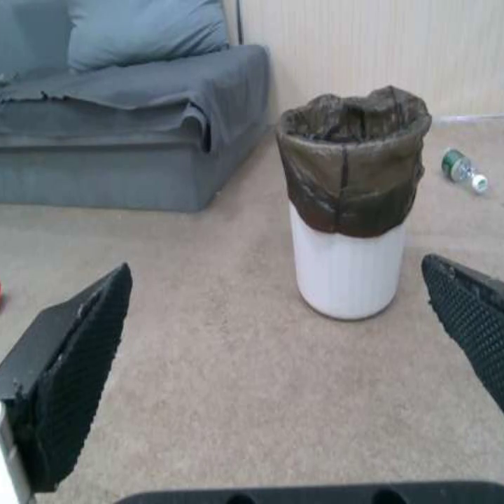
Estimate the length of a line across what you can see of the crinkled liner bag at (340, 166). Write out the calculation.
Real size: about 21.2 cm
Edges: (285, 174), (420, 156)
Size in pixels = sqrt((420 - 285)^2 + (174 - 156)^2) = 136 px
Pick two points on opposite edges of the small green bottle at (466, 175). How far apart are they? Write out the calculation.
Real size: about 14.1 cm
Edges: (444, 156), (485, 190)
Size in pixels = sqrt((485 - 444)^2 + (190 - 156)^2) = 53 px
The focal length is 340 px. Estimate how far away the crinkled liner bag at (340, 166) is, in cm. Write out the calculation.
Depth = focal length * real size / size in pixels = 340 * 21.2 / 136 = 53.0 cm
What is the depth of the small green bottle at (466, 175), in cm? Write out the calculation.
Depth = focal length * real size / size in pixels = 340 * 14.1 / 53 = 90.5 cm
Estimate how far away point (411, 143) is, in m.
0.497
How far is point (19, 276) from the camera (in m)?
0.882
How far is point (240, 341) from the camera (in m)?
0.620
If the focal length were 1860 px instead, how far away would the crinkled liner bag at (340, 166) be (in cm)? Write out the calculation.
Depth = focal length * real size / size in pixels = 1860 * 21.2 / 136 = 289.9 cm
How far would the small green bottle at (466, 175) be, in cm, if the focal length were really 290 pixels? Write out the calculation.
Depth = focal length * real size / size in pixels = 290 * 14.1 / 53 = 77.2 cm
